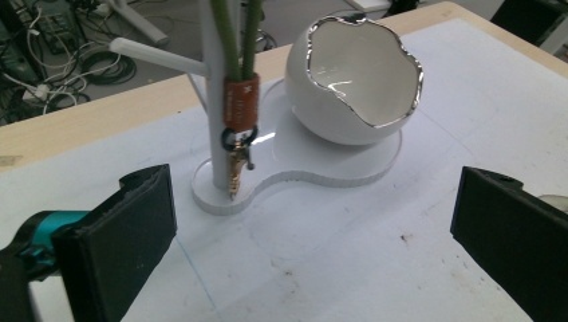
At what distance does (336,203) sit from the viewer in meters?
0.286

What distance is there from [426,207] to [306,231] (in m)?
0.132

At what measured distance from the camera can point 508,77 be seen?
47.6cm

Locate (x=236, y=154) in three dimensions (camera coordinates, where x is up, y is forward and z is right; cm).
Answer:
(0.4, 21.0, -3.4)

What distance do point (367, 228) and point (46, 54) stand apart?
1601 millimetres

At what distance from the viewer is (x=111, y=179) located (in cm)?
26.9

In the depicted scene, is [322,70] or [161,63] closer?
[161,63]

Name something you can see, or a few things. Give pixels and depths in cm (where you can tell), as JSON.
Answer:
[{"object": "white stand", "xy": [221, 101], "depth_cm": 18.1}, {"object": "green lanyard", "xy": [241, 34]}, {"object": "small metal clasp", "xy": [236, 164], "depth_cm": 22.0}, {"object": "orange tag", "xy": [241, 101], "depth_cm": 17.0}]

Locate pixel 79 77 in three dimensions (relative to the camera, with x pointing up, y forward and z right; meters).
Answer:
(0.353, 1.217, -0.863)

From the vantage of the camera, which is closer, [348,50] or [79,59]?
[348,50]

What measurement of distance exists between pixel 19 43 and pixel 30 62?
2.93 inches

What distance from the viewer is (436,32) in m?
0.537

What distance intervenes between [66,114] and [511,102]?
0.601 meters

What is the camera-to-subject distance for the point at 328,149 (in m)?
0.308

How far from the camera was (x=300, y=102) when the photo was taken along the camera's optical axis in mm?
269

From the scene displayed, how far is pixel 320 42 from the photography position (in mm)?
285

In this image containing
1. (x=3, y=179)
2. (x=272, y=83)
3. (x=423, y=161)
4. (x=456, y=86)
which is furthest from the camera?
(x=456, y=86)

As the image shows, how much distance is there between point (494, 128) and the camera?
0.391m
